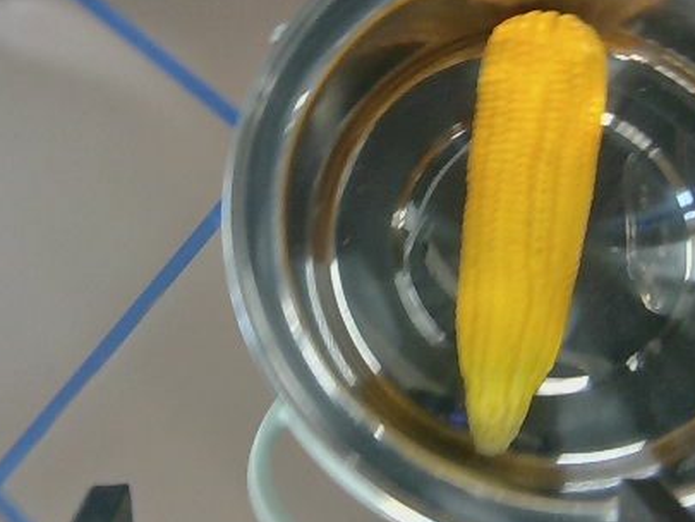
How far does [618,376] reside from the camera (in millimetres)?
348

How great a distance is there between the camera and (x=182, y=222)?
419 mm

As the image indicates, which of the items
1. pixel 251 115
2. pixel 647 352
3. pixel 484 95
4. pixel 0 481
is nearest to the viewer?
pixel 251 115

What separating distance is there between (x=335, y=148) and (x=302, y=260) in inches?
2.01

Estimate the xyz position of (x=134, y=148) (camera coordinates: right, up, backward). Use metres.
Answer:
(-0.117, 0.062, -0.429)

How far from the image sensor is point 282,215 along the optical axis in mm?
311

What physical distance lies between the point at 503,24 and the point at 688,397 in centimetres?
17.1

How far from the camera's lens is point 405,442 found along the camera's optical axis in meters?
0.295

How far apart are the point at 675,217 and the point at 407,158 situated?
11.7 centimetres

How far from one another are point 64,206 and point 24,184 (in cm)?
2.9

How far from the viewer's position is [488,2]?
31.4cm

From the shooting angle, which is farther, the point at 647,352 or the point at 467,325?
the point at 647,352

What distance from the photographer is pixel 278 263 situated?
311 millimetres

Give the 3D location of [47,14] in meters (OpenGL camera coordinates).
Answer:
(-0.176, 0.144, -0.450)

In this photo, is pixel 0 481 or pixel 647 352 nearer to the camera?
pixel 647 352

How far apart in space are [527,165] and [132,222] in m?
0.218

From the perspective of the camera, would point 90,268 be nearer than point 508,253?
No

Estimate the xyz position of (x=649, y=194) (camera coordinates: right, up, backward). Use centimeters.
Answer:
(13.1, 2.9, -35.0)

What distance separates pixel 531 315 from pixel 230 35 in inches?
9.14

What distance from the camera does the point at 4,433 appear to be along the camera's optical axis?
418 millimetres

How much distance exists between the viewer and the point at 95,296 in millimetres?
421

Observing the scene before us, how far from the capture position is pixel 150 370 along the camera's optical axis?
0.410 metres

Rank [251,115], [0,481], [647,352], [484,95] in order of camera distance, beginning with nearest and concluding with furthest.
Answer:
[251,115] < [484,95] < [647,352] < [0,481]
